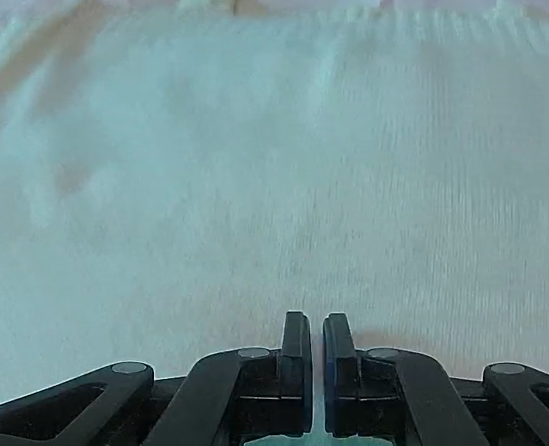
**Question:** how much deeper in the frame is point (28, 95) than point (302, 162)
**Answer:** 58 mm

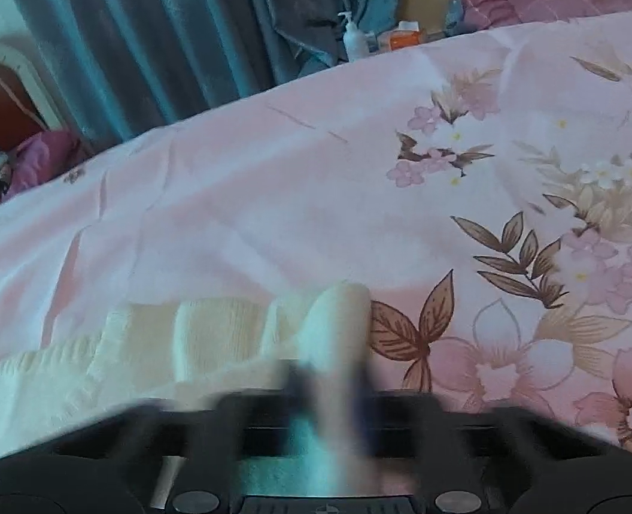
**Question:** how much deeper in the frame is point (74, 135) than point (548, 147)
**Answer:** 1216 mm

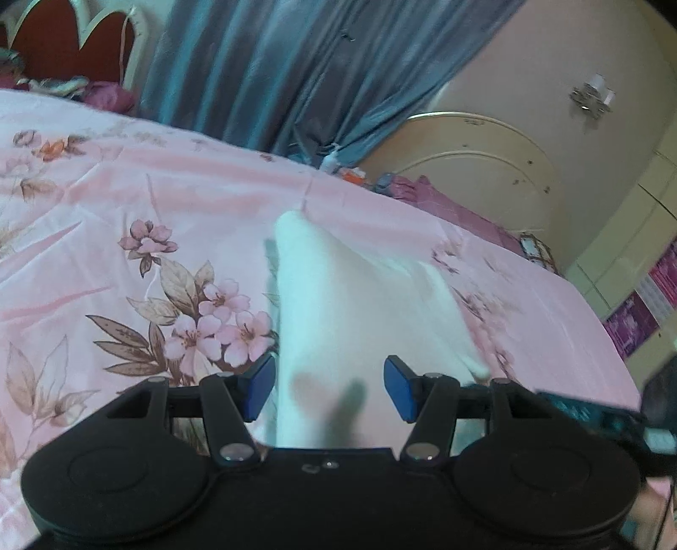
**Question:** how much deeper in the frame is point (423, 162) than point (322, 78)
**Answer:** 352 mm

